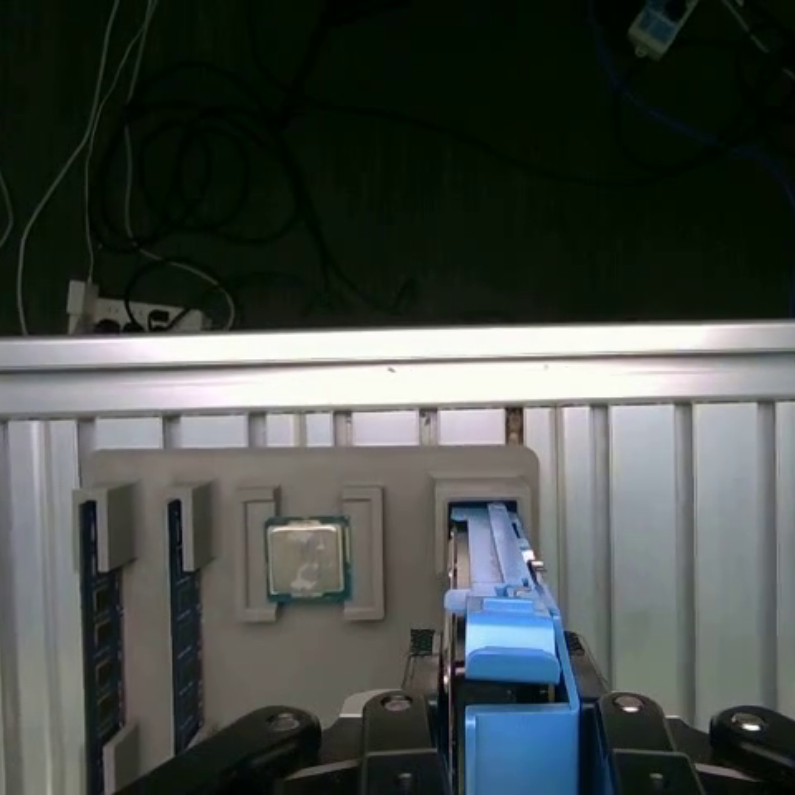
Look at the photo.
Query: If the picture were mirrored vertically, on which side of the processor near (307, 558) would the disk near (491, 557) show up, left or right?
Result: right
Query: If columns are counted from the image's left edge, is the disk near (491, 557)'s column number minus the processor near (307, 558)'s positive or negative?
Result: positive
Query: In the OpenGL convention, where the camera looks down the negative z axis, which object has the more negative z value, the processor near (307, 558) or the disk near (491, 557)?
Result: the processor
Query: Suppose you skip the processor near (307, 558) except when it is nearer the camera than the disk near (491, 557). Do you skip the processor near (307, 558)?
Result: yes
